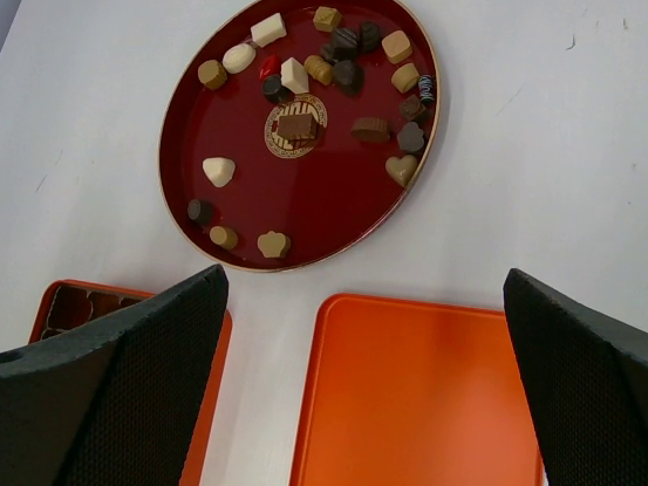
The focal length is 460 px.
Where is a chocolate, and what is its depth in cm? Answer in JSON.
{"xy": [348, 74], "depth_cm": 42.8}
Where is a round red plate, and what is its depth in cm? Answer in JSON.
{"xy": [327, 197], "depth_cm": 42.0}
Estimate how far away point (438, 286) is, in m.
0.368
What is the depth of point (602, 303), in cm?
32.4
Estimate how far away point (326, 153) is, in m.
0.433
